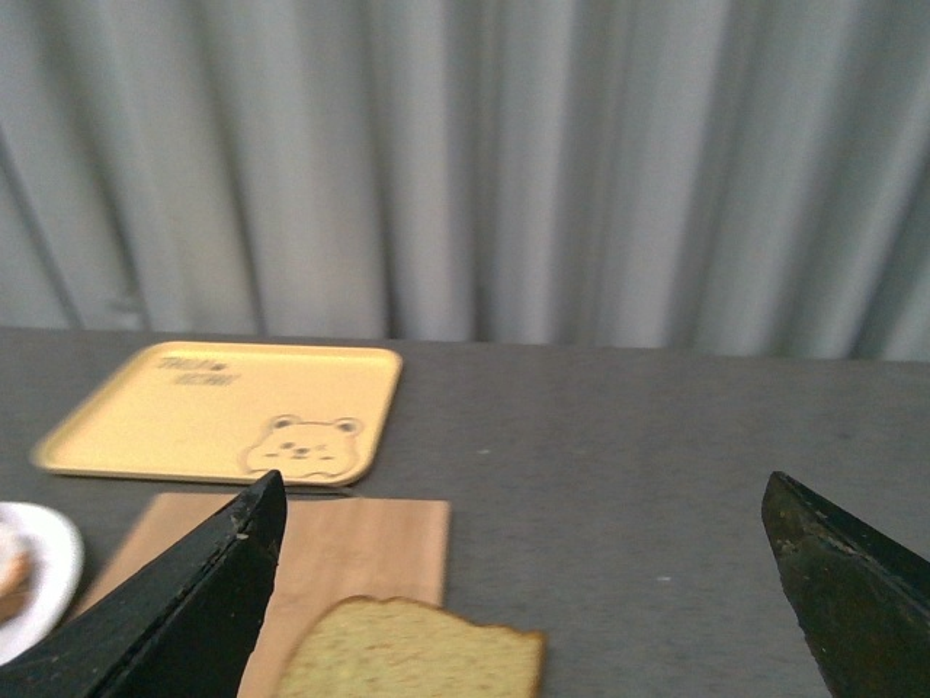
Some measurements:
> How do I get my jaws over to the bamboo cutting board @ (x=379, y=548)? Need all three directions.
It's 0.071 metres to the left, 0.264 metres down and 0.220 metres forward.
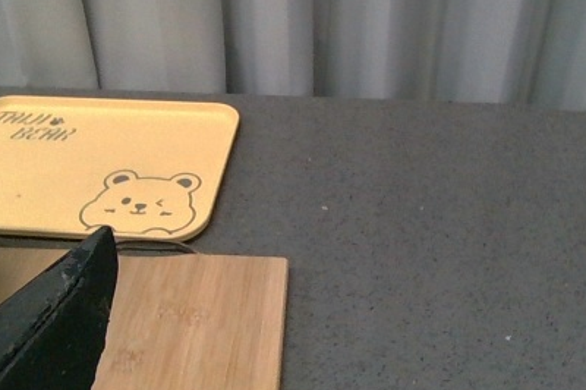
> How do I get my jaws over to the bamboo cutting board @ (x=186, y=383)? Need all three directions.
It's 0.078 metres to the left, 0.264 metres down and 0.156 metres forward.
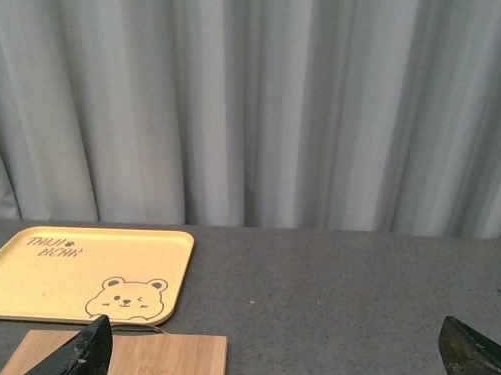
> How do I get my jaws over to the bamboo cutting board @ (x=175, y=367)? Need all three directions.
It's 0.072 metres to the left, 0.265 metres down and 0.223 metres forward.
